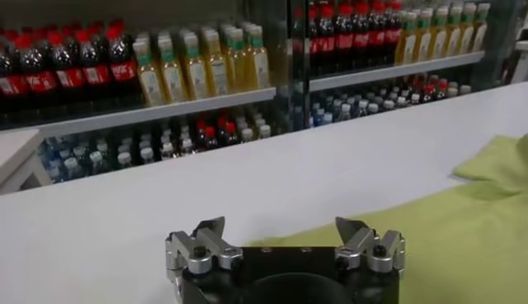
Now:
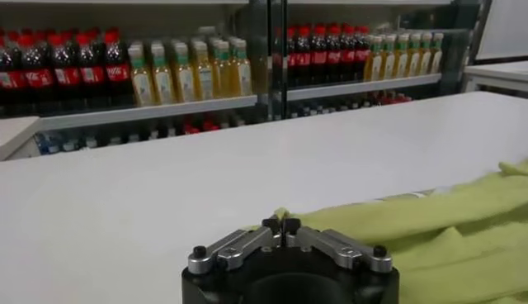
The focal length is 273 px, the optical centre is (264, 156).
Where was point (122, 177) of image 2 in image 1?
[121, 221]
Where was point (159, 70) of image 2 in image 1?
[168, 65]
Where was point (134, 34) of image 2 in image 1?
[141, 23]
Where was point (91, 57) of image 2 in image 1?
[93, 55]
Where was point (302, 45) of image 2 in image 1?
[325, 27]
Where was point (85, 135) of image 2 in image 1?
[96, 136]
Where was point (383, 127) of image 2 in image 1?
[437, 135]
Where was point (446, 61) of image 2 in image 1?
[492, 36]
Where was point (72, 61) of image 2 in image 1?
[73, 61]
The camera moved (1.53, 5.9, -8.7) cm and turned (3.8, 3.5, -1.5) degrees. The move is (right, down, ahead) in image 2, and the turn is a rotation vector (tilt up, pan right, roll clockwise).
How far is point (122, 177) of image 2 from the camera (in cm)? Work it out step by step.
Match in image 1: (121, 221)
Lens distortion: small
Corrected for the turn = (121, 221) rotated by (-3.8, -3.5, 1.5) degrees = (94, 239)
Parallax in y = 239 - 177 = 62 px
Pixels from centre = 239 - 156 = 83 px
Depth = (focal length * move down - pixels from centre * move ahead) / parallax = (273 * 5.9 - 83 * (-8.7)) / 62 = (1610.7 - (-722.1)) / 62 = 2332.8 / 62 = 37.6 cm
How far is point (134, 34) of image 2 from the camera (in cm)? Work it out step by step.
Match in image 1: (141, 23)
Lens distortion: small
Corrected for the turn = (141, 23) rotated by (-3.8, -3.5, 1.5) degrees = (128, 38)
Parallax in x = 128 - 134 = -6 px, too small to triangulate
Depth by eye ≈ 111.4 cm
